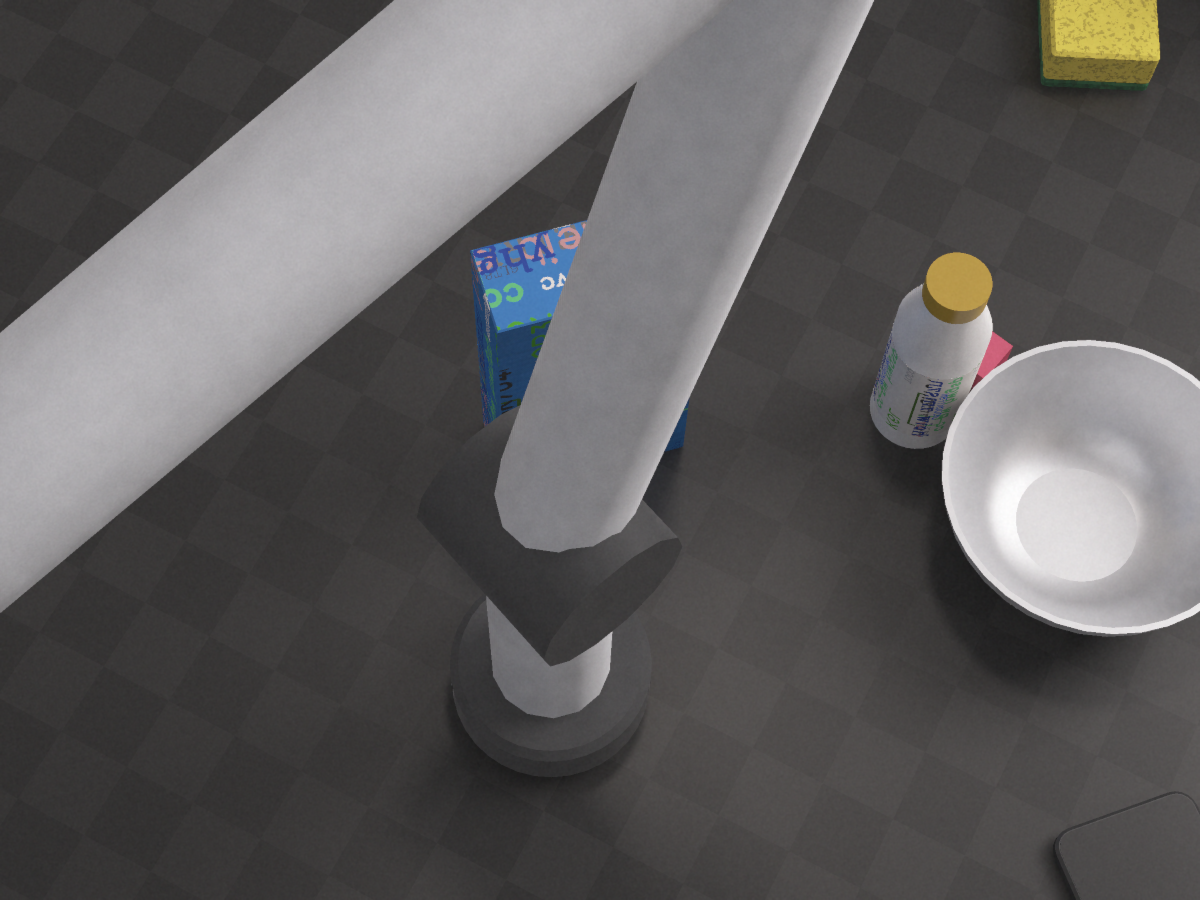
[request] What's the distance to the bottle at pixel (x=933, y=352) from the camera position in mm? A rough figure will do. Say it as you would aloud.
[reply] one thousand one millimetres
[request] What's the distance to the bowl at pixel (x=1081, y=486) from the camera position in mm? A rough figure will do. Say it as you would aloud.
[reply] one thousand eighty-one millimetres
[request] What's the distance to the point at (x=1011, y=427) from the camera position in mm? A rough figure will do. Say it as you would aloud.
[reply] one thousand seventy-six millimetres
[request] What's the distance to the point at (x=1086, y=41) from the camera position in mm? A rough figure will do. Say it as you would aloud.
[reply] one thousand one hundred fifty-six millimetres
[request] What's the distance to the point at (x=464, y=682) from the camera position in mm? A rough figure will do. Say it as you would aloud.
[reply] one thousand two millimetres
